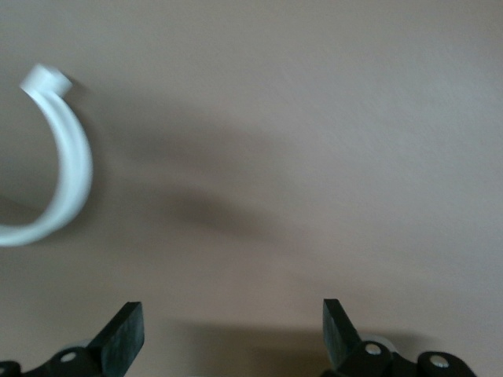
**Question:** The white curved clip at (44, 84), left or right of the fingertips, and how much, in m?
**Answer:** 0.166 m left.

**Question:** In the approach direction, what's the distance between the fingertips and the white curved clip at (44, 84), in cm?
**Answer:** 10.2 cm or so.

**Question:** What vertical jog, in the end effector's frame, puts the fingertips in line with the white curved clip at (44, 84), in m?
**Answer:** You'd move 0.144 m up.

